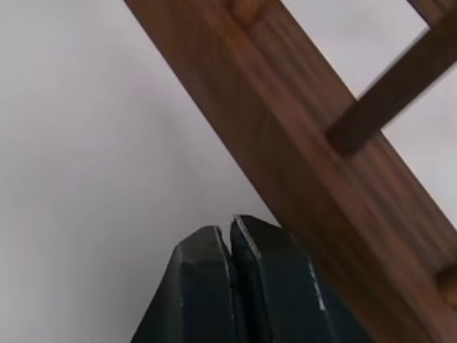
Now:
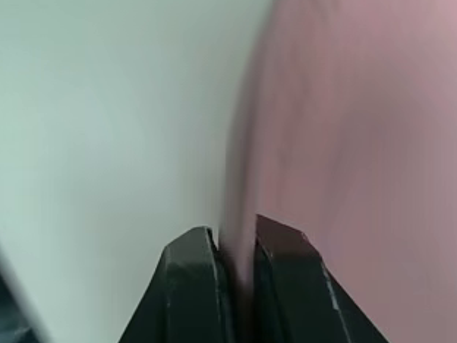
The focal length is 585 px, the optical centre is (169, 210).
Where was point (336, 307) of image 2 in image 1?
on the gripper
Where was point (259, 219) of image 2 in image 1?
on the gripper
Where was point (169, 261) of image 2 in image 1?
on the gripper
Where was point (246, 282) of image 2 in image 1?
on the gripper
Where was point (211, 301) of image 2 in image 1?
on the gripper
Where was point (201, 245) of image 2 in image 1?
on the gripper
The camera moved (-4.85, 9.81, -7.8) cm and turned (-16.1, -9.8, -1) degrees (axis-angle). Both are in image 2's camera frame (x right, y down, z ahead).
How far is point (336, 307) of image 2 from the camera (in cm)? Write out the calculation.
In image 1: it moves with the camera, so can't triangulate
Depth by eye ≈ 7.0 cm
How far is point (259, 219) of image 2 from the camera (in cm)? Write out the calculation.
In image 1: it moves with the camera, so can't triangulate
Depth by eye ≈ 8.4 cm
